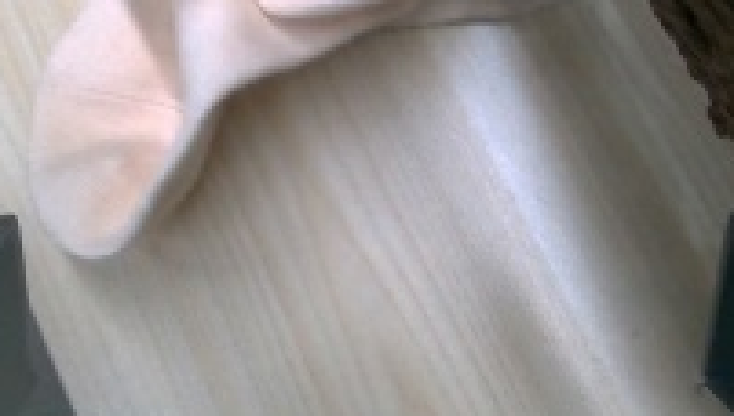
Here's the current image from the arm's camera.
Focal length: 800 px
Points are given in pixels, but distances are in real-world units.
Straight-line distance, point x=633, y=239 to point x=461, y=111: 4 cm.
In this image, the depth of point x=304, y=187 is roughly 18 cm.
The segment joining point x=622, y=191 and point x=228, y=78 has a length of 9 cm.
